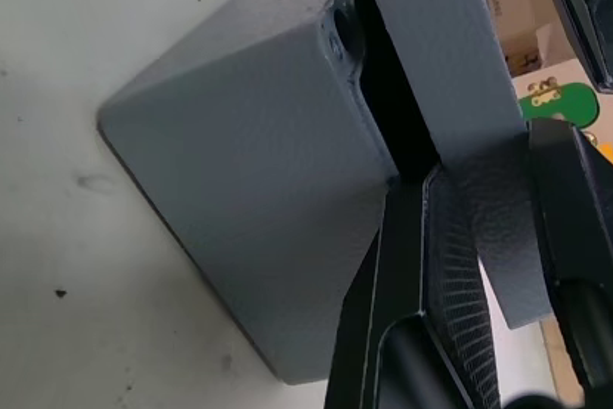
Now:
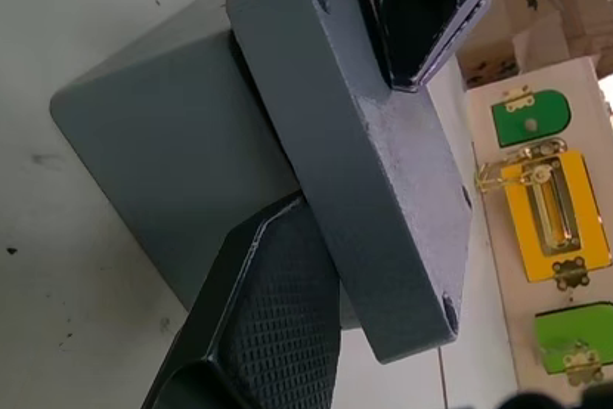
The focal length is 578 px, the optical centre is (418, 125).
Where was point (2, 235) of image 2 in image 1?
[47, 274]
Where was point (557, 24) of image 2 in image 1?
hidden
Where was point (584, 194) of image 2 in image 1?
out of view
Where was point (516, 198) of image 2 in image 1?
hidden
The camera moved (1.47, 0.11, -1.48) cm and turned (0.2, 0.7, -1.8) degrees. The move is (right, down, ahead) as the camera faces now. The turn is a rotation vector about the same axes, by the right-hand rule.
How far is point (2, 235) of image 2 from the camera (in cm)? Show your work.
In image 1: (47, 274)
Lens distortion: too large to triangulate
Estimated depth ≈ 8.4 cm
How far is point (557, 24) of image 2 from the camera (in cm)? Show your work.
In image 1: hidden, so can't triangulate
Estimated depth ≈ 66.2 cm
